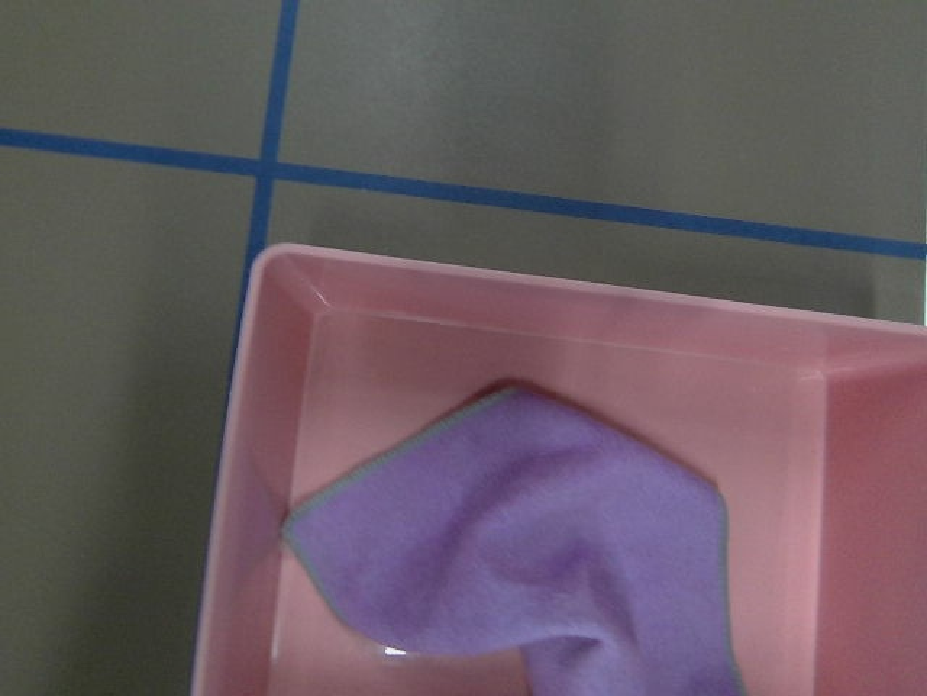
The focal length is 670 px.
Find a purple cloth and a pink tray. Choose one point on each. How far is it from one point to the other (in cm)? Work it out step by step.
Purple cloth: pixel (536, 551), depth ≈ 35.0 cm
Pink tray: pixel (268, 437), depth ≈ 31.9 cm
Gap in the image plane ≈ 14.6 cm
Depth gap = 35.0 − 31.9 = 3.1 cm
Total distance = √(gap in the image plane² + depth gap²) = √(14.6² + 3.1²) = 14.9 cm
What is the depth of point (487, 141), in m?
0.399
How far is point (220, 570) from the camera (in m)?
0.275
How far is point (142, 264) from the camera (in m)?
0.379
